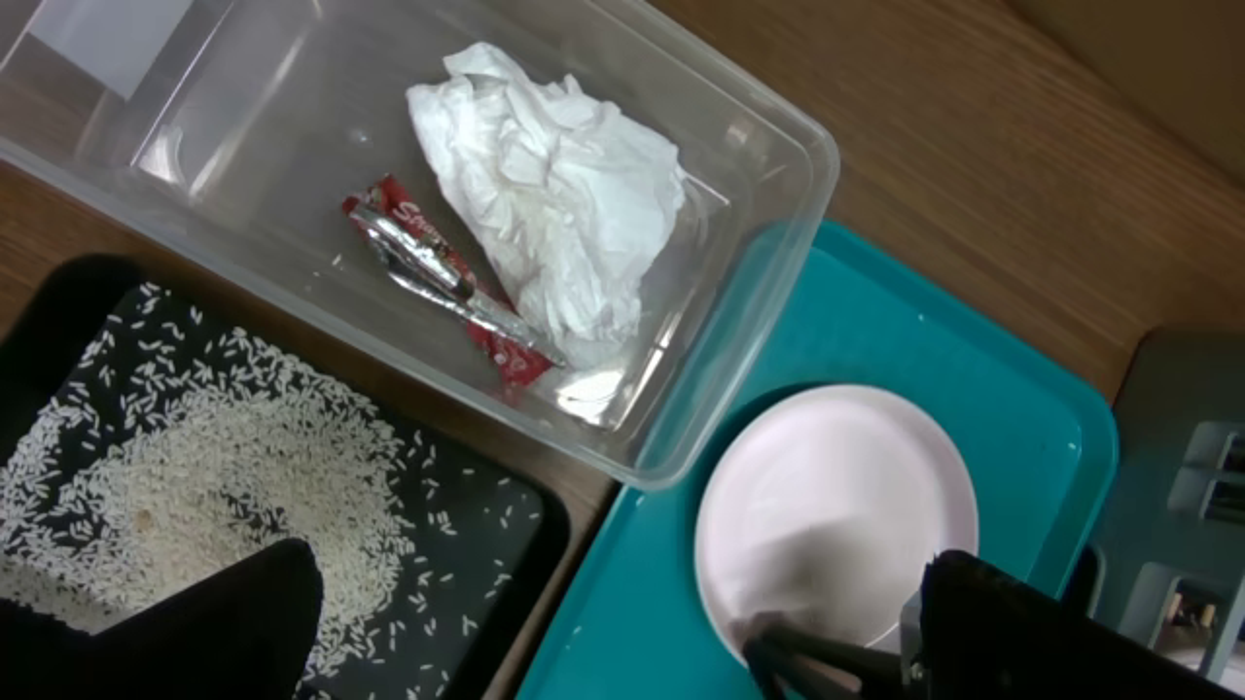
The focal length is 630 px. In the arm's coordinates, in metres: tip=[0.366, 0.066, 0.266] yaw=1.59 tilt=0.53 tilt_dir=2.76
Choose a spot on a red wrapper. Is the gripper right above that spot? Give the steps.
Red wrapper: at (520, 362)
Where the gripper would land: (530, 442)
Gap right in the picture: about 0.000 m
Gap up in the picture: about 0.034 m
Picture right, in the arm's axes = (cos(yaw), sin(yaw)) = (cos(1.59), sin(1.59)) = (-0.019, 1.000)
Picture up, in the arm's axes = (-sin(yaw), cos(yaw)) = (-1.000, -0.019)
Move = gap right * picture right + gap up * picture up = 0.000 * (-0.019, 1.000) + 0.034 * (-1.000, -0.019) = (-0.034, -0.001) m
New position = tip + move = (0.366, 0.066) + (-0.034, -0.001) = (0.332, 0.065) m
Length of the move = sqrt((-0.034)^2 + (-0.001)^2) = 0.034 m
Lined up (within 0.02 m)? 0.034 >= 0.02, so no
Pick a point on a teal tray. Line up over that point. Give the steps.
Teal tray: at (870, 329)
Where the gripper would land: (530, 442)
Gap right in the picture: about 0.221 m
Gap up in the picture: about 0.059 m
Picture right, in the arm's axes = (cos(yaw), sin(yaw)) = (cos(1.59), sin(1.59)) = (-0.019, 1.000)
Picture up, in the arm's axes = (-sin(yaw), cos(yaw)) = (-1.000, -0.019)
Move = gap right * picture right + gap up * picture up = 0.221 * (-0.019, 1.000) + 0.059 * (-1.000, -0.019) = (-0.063, 0.220) m
New position = tip + move = (0.366, 0.066) + (-0.063, 0.220) = (0.303, 0.286) m
Length of the move = sqrt((-0.063)^2 + 0.220^2) = 0.229 m
Already lined up (within 0.02 m)? 0.229 >= 0.02, so no
